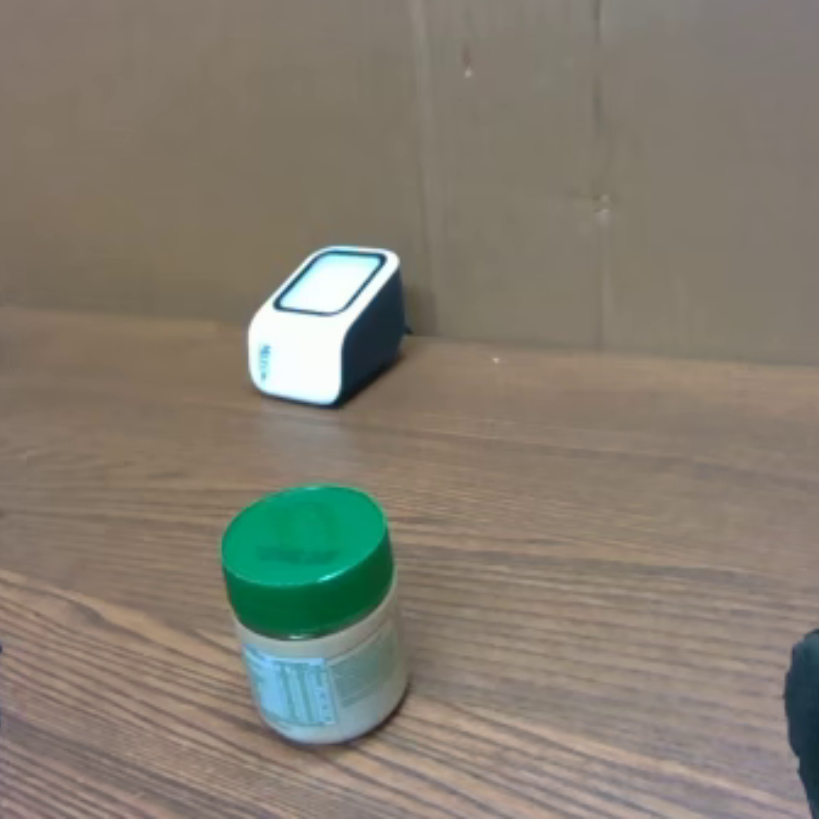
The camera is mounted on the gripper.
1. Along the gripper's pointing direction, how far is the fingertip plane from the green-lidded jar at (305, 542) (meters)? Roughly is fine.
About 0.18m, forward only.
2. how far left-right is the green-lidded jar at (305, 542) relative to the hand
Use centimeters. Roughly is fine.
About 4cm to the left, I think.
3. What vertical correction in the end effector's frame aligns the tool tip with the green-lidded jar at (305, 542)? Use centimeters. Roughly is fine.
Go 11cm down.
